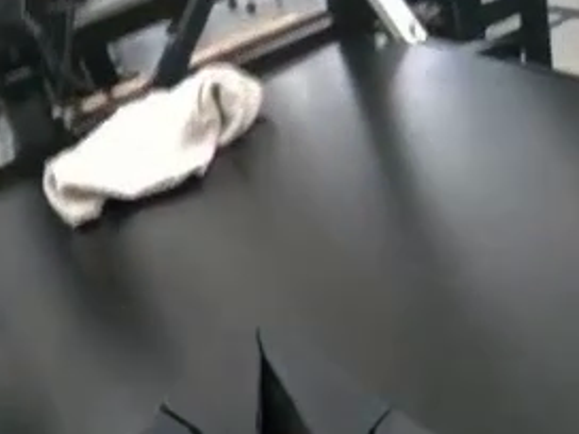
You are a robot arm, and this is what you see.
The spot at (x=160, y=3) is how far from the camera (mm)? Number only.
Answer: 1068
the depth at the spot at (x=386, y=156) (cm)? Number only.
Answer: 49.1
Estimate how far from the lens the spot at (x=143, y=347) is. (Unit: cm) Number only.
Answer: 37.2
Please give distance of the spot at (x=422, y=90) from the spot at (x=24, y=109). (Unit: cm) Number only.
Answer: 39.1
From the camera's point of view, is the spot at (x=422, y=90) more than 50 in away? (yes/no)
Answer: No.
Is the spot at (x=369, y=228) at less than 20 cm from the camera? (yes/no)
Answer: No.
